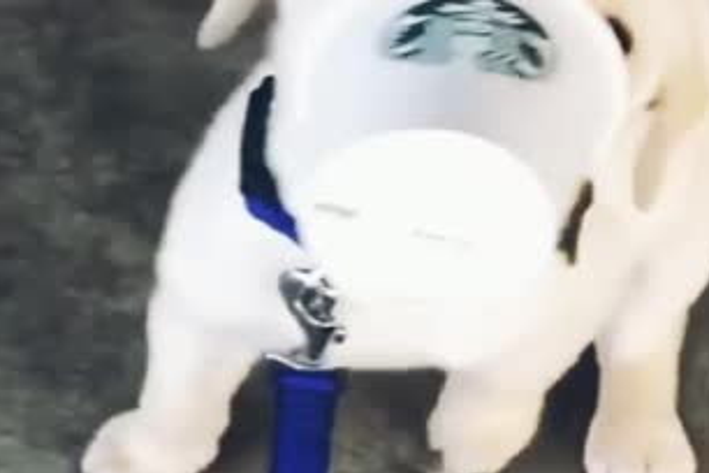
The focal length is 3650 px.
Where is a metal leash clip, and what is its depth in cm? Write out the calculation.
Pixel: (311, 318)
Edges: (307, 270), (313, 369)
Span in pixels = √((313 − 307)² + (369 − 270)²) = 99 px
Real span ≈ 5.0 cm
Distance = focal length × real span / span in pixels = 3650 × 5.0 / 99 = 184.3 cm
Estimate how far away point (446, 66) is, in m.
1.573
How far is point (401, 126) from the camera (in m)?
1.573
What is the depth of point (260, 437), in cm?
214.6
